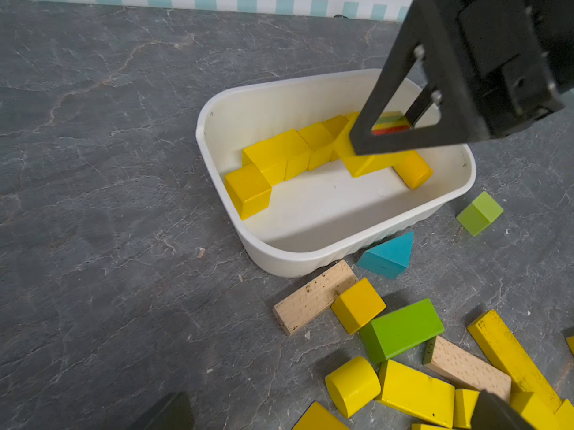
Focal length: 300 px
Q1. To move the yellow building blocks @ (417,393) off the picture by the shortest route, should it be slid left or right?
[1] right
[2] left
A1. 1

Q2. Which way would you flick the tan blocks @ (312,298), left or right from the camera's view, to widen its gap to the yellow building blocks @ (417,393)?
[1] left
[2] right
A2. 1

